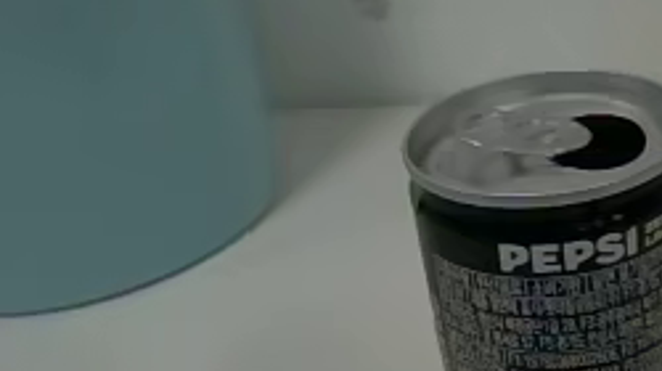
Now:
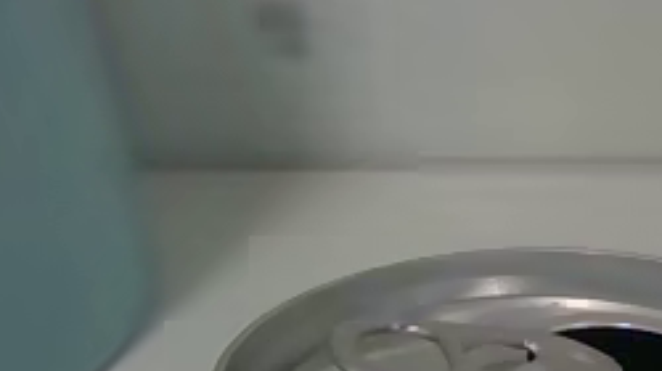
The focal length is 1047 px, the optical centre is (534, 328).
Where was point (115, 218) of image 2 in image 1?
[255, 123]
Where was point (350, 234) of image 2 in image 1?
hidden
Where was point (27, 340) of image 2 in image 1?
[202, 198]
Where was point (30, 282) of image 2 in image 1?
[204, 158]
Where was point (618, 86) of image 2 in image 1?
[614, 29]
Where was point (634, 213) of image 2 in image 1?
hidden
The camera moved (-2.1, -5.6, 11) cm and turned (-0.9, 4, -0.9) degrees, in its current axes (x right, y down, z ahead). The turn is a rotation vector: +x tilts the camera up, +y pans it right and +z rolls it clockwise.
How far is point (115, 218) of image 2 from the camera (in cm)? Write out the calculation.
Match in image 1: (255, 123)
Lens distortion: small
Corrected for the turn = (255, 123) rotated by (0.9, -4, 0.9) degrees = (178, 96)
Parallax in y = 96 − 218 = -122 px
Pixels from centre = 96 − 328 = -232 px
Depth = (focal length × move down − pixels from centre × move ahead) ÷ parallax = (1047 × (-5.6) − (-232) × 11) ÷ (-122) = (-5863.2 − (-2552)) ÷ (-122) = -3311.2 ÷ (-122) = 27.1 cm
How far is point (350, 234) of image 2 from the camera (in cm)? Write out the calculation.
Match in image 1: hidden, so can't triangulate
Depth ≈ 31.6 cm
